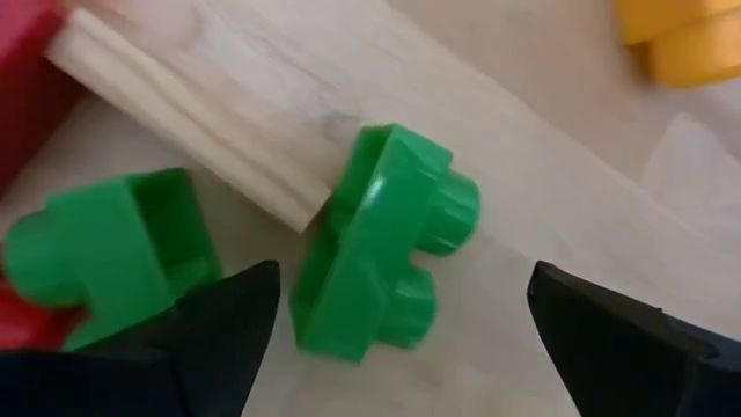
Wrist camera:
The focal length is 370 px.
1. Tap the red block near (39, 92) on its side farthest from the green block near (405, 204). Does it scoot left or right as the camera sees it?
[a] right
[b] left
[a] right
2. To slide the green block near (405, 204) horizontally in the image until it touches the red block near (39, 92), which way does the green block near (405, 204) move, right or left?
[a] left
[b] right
[a] left
